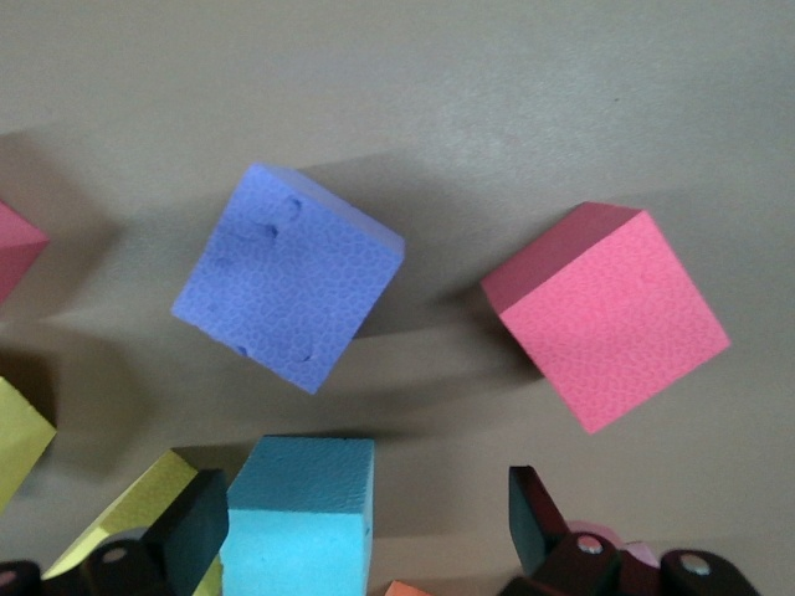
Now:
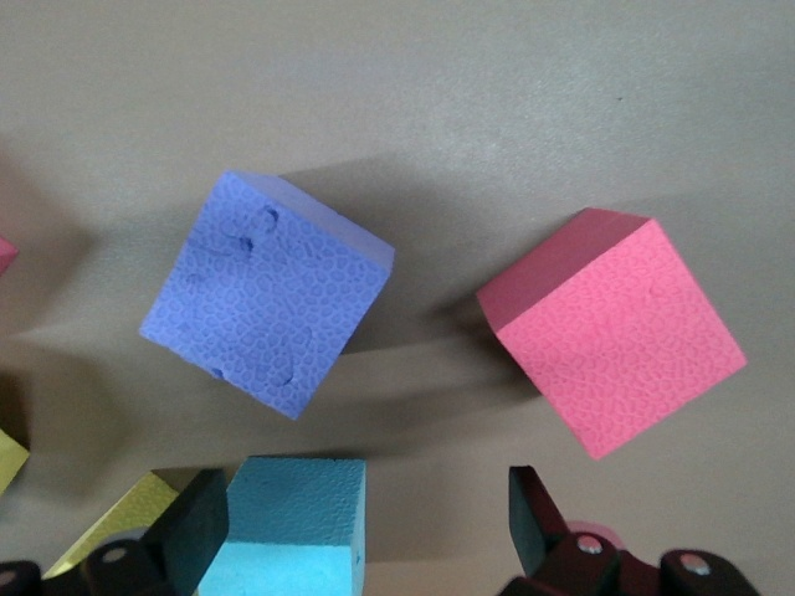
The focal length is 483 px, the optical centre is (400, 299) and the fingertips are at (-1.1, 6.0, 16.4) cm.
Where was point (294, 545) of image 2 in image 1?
[310, 513]
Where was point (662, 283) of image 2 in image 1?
[653, 270]
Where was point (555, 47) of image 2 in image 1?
[556, 51]
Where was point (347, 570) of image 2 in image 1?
[358, 537]
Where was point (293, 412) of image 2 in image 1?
[312, 387]
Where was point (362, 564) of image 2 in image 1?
[370, 537]
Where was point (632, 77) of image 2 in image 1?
[628, 80]
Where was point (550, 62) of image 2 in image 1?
[552, 65]
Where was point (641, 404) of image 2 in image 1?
[633, 381]
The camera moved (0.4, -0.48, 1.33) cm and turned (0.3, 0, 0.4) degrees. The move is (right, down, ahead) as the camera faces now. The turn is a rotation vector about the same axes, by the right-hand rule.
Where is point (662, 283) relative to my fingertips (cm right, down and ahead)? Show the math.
Match in image 1: (653, 270)
Lens distortion: small, but the shift is too small to rely on once the turn is undone
Depth by eye ≈ 14.8 cm
Right of the camera = (x - centre x) · depth / focal length = (662 - 400) · 14.8 / 483 = 8.0 cm
Down from the camera = (y - centre y) · depth / focal length = (283 - 299) · 14.8 / 483 = -0.5 cm
From the fingertips = (right, down, depth) - fingertips = (8.0, -0.5, 14.8) - (-1.1, 6.0, 16.4) = (9.1, -6.5, -1.6) cm
Is that point where the fingertips would close? no
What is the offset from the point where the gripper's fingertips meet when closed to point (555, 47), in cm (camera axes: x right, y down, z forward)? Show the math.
Match in image 1: (556, 51)
Lens distortion: small
With the camera's turn undone = (556, 51) rotated by (-0.3, 0, -0.4) degrees = (554, 53)
Shift in y = 53 - 47 = 6 px, too small to triangulate
Depth by eye ≈ 18.6 cm
Right of the camera ≈ 6.1 cm
Down from the camera ≈ -9.8 cm
From the fingertips = (right, down, depth) - fingertips = (6.1, -9.8, 18.6) - (-1.1, 6.0, 16.4) = (7.2, -15.8, 2.2) cm
Is that point where the fingertips would close? no
